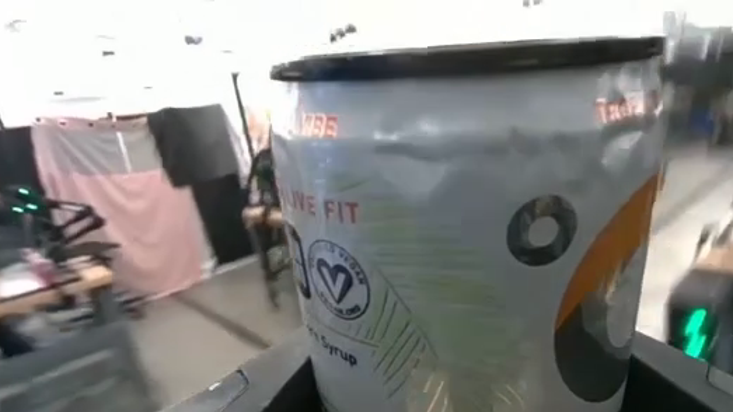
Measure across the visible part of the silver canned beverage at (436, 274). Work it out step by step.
Physical size ~ 5.2 cm
Edges: (297, 278), (643, 269)
Apparent size = sqrt((643 - 297)**2 + (278 - 269)**2) = 346 px
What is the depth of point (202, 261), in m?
4.538
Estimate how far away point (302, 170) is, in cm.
6.0
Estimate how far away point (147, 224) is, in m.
4.136
